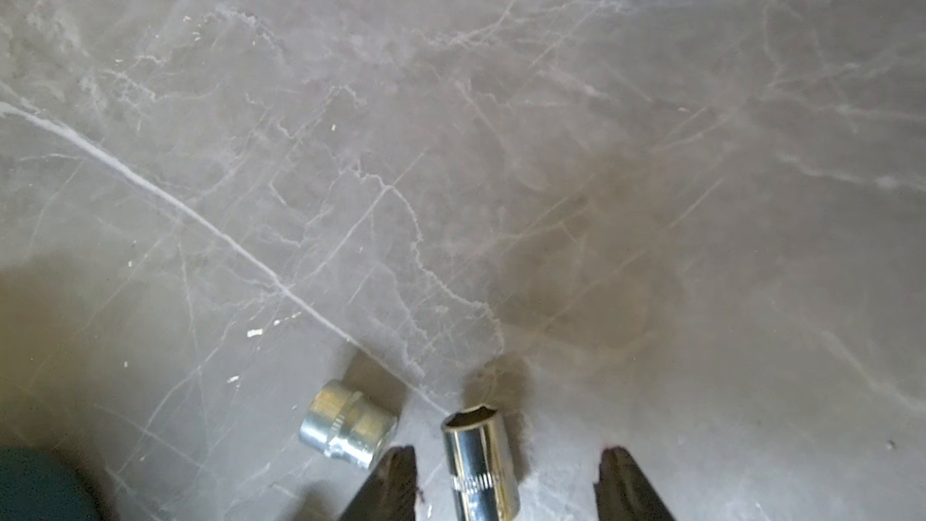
Does the extended centerline of the gripper come within 50mm of the loose socket?
yep
Can you tell how far the loose socket is from the camera? Reply in plain English.
The camera is 117mm from the loose socket.
